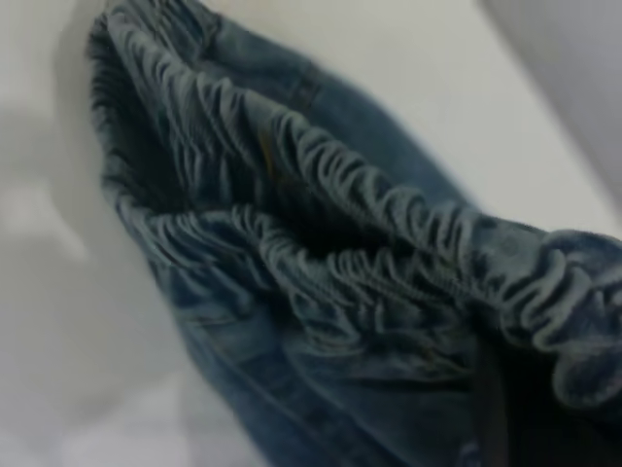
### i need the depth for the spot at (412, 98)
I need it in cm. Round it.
Approx. 34 cm.

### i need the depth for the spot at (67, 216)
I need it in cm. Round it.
Approx. 21 cm.

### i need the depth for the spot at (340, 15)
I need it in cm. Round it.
Approx. 31 cm.

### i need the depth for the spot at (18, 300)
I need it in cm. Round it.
Approx. 20 cm.

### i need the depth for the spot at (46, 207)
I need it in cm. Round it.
Approx. 20 cm.

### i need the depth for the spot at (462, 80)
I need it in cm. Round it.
Approx. 37 cm.

